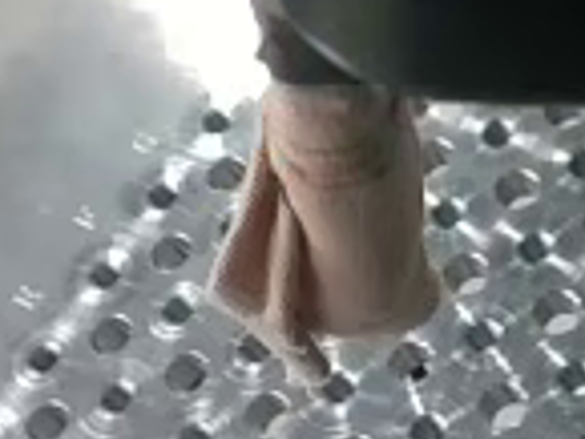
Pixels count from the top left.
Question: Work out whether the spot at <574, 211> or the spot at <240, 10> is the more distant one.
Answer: The spot at <240, 10>, it's more distant.

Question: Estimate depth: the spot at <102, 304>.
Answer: 25.6 cm or so.

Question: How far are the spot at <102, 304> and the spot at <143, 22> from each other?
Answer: Approximately 7.2 cm.

